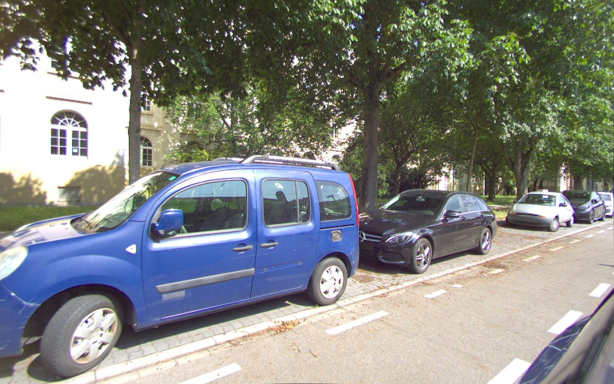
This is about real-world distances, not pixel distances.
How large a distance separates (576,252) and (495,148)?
18924 mm

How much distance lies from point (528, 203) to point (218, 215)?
12.9m

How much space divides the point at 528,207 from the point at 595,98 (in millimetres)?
9091

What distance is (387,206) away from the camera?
7558mm

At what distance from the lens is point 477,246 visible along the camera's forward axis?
7.41 metres

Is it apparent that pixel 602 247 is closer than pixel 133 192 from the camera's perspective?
No

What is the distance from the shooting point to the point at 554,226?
11.7 meters

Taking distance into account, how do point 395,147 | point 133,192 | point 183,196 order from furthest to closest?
1. point 395,147
2. point 133,192
3. point 183,196

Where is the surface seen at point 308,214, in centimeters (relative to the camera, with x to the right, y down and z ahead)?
(7, 32, 410)

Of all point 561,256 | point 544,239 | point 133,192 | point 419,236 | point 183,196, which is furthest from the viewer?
point 544,239

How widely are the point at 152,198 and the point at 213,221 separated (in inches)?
62.9

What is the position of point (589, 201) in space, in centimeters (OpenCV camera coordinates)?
(1344, 61, 1487)

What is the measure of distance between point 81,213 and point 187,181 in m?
1.64

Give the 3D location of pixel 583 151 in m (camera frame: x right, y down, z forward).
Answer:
(21.33, -2.67, 24.11)

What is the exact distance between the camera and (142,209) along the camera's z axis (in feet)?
9.23

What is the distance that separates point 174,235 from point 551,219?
13135 mm

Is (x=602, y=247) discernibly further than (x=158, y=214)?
Yes

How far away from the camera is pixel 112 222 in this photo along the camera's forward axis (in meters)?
2.91

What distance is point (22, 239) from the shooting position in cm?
273

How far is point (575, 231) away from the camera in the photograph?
38.7 ft

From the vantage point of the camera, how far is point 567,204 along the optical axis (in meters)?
12.1

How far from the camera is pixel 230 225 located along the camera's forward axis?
3.87 m

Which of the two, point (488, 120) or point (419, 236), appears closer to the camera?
point (419, 236)
